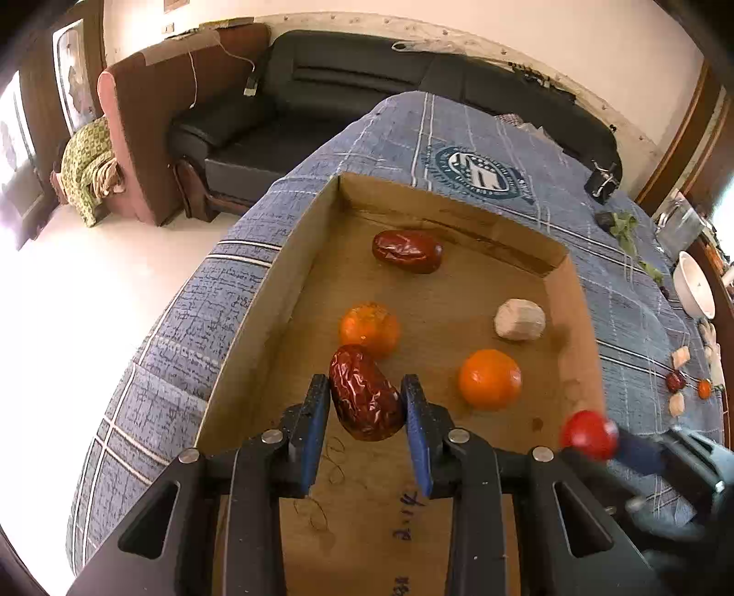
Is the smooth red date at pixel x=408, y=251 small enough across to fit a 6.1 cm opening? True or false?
true
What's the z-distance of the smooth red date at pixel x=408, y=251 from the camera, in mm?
174 mm
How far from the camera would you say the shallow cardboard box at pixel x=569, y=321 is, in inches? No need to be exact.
7 in
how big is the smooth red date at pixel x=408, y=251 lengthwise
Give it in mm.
46 mm
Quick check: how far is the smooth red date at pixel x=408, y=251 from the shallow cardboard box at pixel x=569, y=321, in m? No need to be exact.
0.14 m
